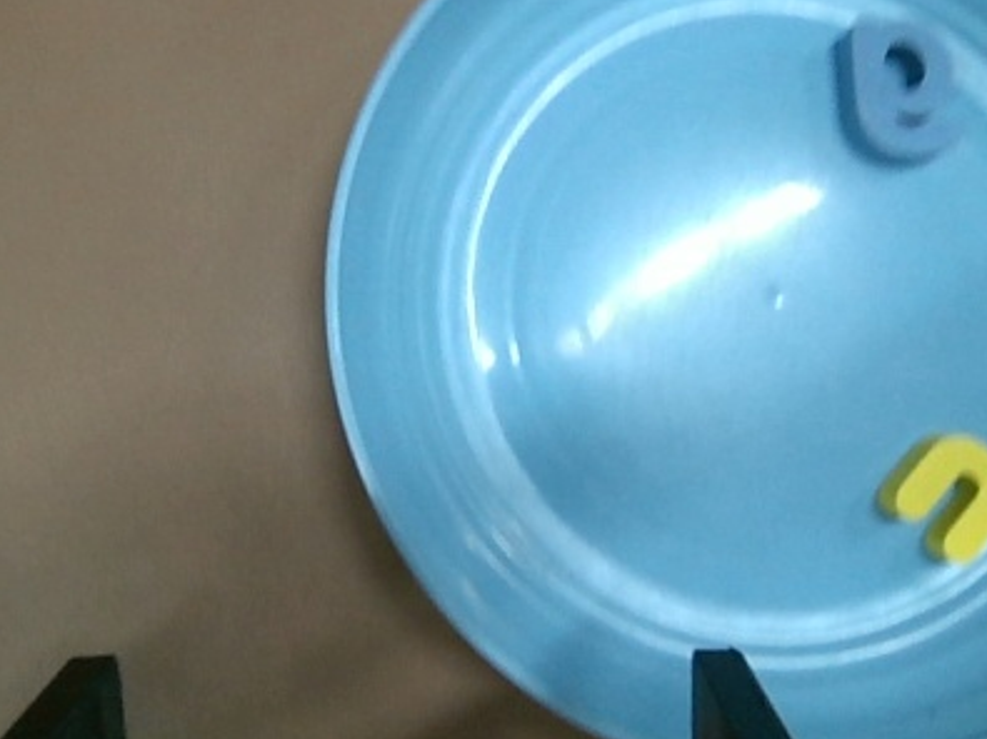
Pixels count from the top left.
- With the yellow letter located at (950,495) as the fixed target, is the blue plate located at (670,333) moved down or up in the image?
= down
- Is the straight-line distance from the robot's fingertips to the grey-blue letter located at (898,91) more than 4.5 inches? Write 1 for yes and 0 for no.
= 1
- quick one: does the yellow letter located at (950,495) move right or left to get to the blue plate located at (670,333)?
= left
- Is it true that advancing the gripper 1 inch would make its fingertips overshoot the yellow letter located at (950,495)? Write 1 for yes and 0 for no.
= 0
